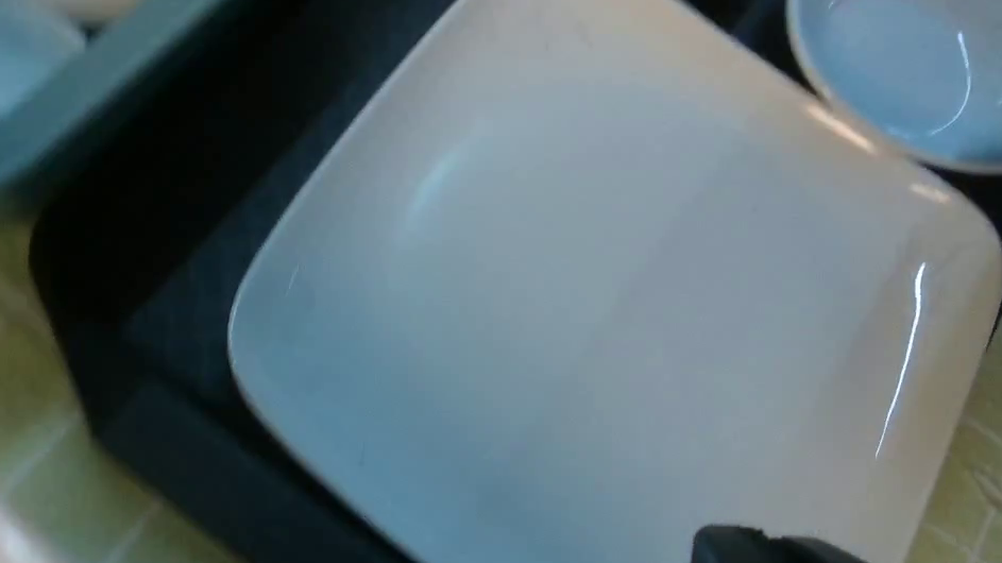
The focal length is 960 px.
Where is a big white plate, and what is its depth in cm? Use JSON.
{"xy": [617, 303], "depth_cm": 35.4}
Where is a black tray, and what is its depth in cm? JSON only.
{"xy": [155, 232], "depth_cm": 33.5}
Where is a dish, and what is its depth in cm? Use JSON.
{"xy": [911, 21], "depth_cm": 40.9}
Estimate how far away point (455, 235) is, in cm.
35.0
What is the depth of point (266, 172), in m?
0.351
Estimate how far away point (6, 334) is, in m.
0.315
